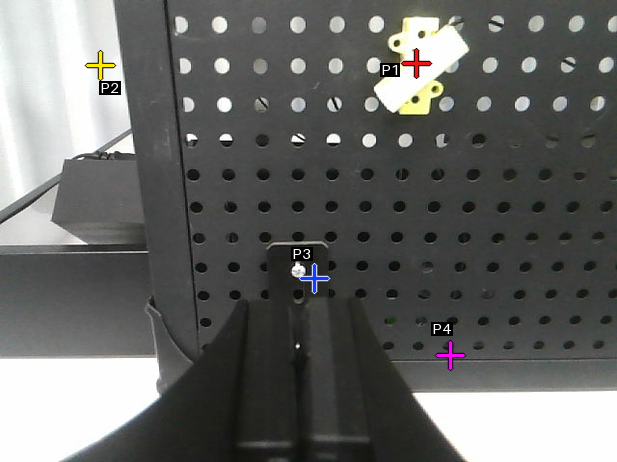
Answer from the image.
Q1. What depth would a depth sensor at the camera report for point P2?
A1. 0.895 meters

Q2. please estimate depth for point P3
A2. 0.232 meters

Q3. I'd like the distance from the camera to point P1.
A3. 0.180 meters

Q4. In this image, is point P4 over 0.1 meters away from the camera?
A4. yes

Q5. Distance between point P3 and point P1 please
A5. 0.109 meters

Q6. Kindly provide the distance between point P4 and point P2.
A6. 0.859 meters

